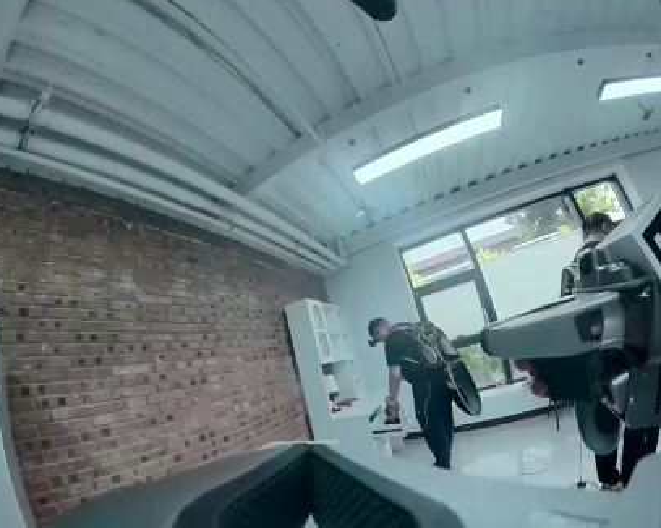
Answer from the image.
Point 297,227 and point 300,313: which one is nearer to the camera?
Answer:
point 300,313
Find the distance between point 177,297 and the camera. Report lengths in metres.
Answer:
roughly 1.40 m
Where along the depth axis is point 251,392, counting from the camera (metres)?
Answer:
roughly 1.57 m
